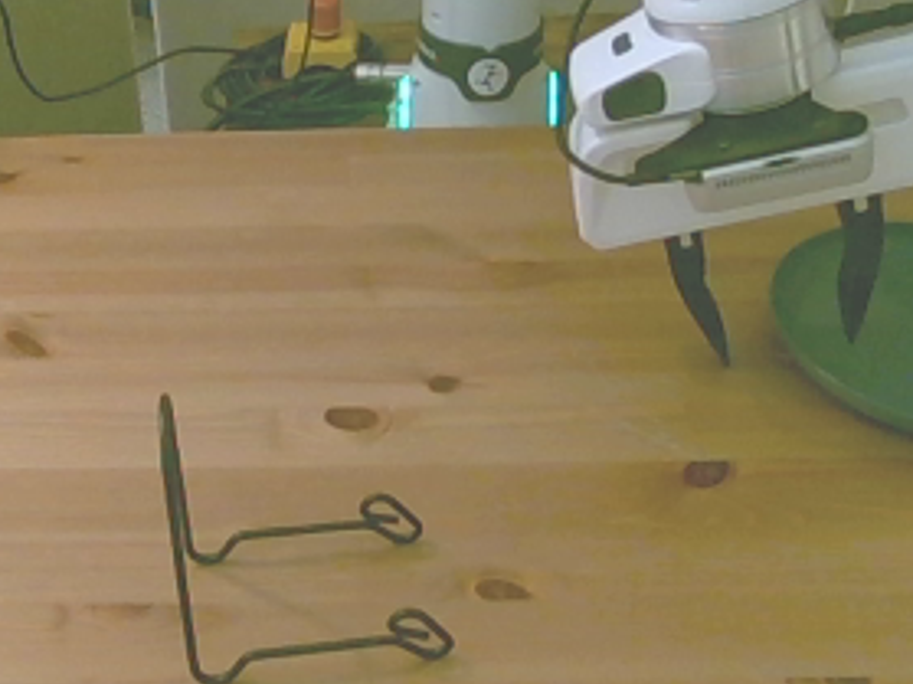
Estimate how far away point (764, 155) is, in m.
0.655
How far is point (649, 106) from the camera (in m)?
0.631
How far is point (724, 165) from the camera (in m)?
0.660
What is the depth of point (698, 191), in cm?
66.9
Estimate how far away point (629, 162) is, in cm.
66.7
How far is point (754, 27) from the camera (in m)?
0.595
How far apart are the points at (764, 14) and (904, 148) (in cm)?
11.7
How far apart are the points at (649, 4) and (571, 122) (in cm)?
8.0
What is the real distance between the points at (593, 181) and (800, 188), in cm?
10.5
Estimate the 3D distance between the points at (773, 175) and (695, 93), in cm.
7.6
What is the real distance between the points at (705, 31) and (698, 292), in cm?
16.8
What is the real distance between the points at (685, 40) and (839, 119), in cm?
9.8
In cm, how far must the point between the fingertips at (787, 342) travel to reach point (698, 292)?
6.9
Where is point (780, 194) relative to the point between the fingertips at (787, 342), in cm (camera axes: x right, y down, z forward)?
-2.9, -8.2, -6.7
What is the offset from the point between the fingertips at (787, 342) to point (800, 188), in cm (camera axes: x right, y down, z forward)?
-2.0, -8.6, -7.0
